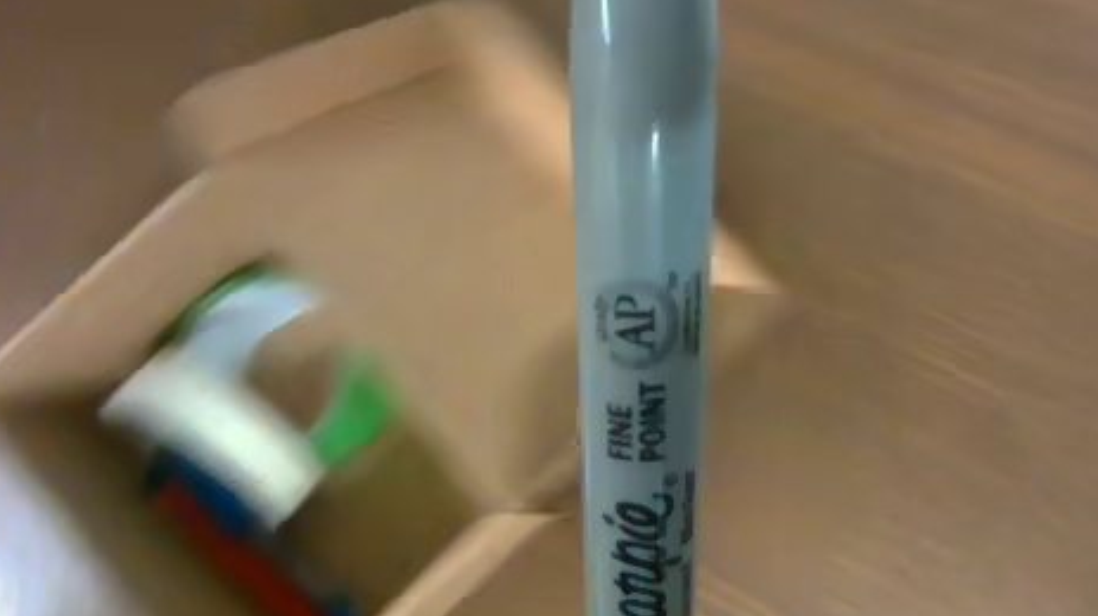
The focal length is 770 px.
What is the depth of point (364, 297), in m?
0.308
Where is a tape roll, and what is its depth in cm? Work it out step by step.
Location: (195, 415)
Edges: (133, 377), (311, 491)
Apparent size = √((311 − 133)² + (491 − 377)²) = 211 px
Real size ≈ 9.1 cm
Distance = focal length × real size / apparent size = 770 × 9.1 / 211 = 33.2 cm
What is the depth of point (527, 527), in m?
0.350
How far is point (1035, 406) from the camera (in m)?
0.383
